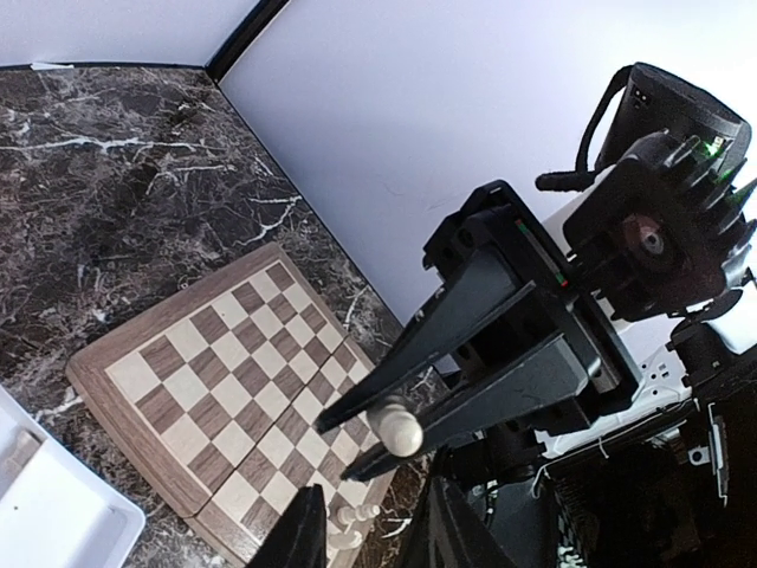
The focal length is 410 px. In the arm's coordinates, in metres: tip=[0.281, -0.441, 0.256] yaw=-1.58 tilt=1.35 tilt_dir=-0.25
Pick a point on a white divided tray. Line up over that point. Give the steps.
White divided tray: pixel (64, 520)
Going straight down, the gripper lands at: (141, 543)
Error right in the image ≈ -0.048 m
Error up in the image ≈ 0.000 m
Image right, in the arm's axes = (cos(yaw), sin(yaw)) = (cos(-1.58), sin(-1.58)) = (-0.009, -1.000)
Image up, in the arm's axes = (-sin(yaw), cos(yaw)) = (1.000, -0.009)
Move = error right × image right + error up × image up = -0.048 × (-0.009, -1.000) + 0.000 × (1.000, -0.009) = (0.000, 0.048) m
Goal = tip + move = (0.281, -0.441) + (0.000, 0.048) = (0.281, -0.393) m
Length of the move = √(0.000² + 0.048²) = 0.048 m
Lined up already (within 0.02 m)? 0.048 ≥ 0.02, so no
